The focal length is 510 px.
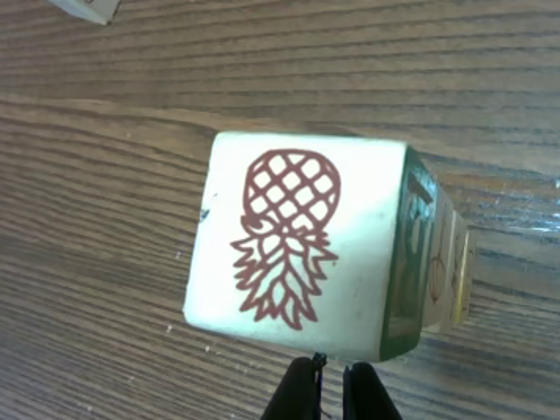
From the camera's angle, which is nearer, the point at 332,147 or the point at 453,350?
the point at 332,147

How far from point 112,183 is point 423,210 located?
19.7 centimetres

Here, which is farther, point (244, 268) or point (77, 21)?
point (77, 21)

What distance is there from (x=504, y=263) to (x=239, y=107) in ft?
0.418

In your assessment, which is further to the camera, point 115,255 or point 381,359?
point 115,255

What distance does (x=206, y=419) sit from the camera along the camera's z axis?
0.209 metres

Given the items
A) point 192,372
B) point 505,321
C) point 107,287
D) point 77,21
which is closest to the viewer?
point 505,321

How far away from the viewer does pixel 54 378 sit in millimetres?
245

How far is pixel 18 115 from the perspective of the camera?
0.935 feet

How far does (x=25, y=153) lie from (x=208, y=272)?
23.7cm

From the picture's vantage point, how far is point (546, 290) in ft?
0.530

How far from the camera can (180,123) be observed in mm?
239

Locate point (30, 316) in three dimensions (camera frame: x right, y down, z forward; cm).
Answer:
(-11.6, 5.0, 25.7)

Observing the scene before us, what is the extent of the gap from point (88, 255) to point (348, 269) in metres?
0.206

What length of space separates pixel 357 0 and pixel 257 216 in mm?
167

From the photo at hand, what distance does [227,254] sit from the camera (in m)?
0.075

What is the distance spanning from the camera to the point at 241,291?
0.074 metres

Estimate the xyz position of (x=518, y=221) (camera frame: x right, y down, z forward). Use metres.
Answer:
(0.083, 0.004, 0.169)

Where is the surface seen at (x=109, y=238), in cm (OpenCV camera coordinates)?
(-7.7, 1.3, 24.5)

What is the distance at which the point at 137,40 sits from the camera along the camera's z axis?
0.259 metres

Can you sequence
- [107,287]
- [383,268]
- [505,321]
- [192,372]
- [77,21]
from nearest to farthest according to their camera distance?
[383,268] < [505,321] < [192,372] < [107,287] < [77,21]

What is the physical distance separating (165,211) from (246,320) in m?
0.168

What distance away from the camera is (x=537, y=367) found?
159 mm
